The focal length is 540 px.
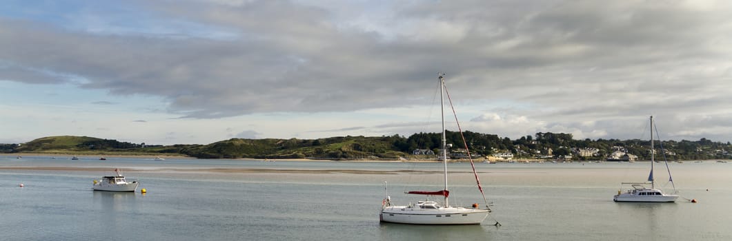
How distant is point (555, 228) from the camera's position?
150 feet

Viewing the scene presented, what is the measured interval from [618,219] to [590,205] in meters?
11.8

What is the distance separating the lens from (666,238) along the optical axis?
42.3 m

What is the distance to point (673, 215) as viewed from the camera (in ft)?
182

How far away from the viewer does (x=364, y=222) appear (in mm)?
48188

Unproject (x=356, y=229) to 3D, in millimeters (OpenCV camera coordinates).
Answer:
(-802, 9077, 44781)

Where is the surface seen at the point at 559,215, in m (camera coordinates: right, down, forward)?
(19.03, 9.42, 53.16)

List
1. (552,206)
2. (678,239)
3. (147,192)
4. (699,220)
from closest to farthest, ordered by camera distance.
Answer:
1. (678,239)
2. (699,220)
3. (552,206)
4. (147,192)

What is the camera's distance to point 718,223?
49.8 metres

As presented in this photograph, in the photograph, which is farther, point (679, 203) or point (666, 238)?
point (679, 203)

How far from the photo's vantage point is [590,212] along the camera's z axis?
5628 centimetres

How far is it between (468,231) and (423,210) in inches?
156

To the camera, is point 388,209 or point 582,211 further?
point 582,211

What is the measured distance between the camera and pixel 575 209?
5844 centimetres

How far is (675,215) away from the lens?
55531 millimetres

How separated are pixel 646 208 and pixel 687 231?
54.5 ft

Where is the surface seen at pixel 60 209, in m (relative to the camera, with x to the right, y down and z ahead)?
(-32.35, 9.46, 57.09)

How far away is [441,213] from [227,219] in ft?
65.8

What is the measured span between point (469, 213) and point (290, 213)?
18.8 meters

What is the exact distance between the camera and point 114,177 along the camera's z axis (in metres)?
79.2

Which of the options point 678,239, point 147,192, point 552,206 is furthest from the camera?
point 147,192

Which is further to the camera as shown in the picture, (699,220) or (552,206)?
(552,206)

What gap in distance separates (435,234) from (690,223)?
25.4 m
